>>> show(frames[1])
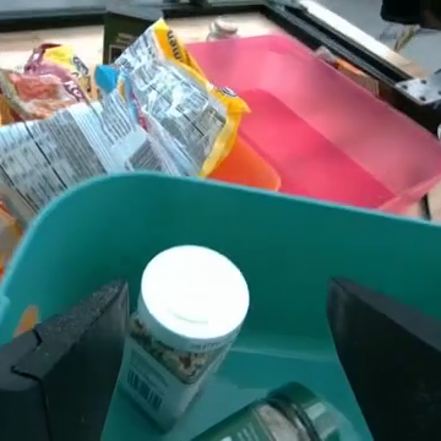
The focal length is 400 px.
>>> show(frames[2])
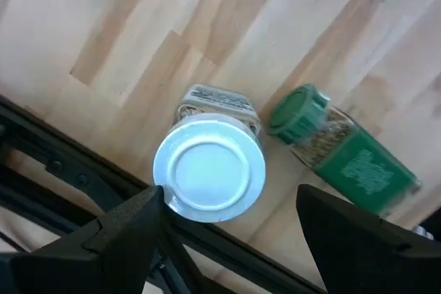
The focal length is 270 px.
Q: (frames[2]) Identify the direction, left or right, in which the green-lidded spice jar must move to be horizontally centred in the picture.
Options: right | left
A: left
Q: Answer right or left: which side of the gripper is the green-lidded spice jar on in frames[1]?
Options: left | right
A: right
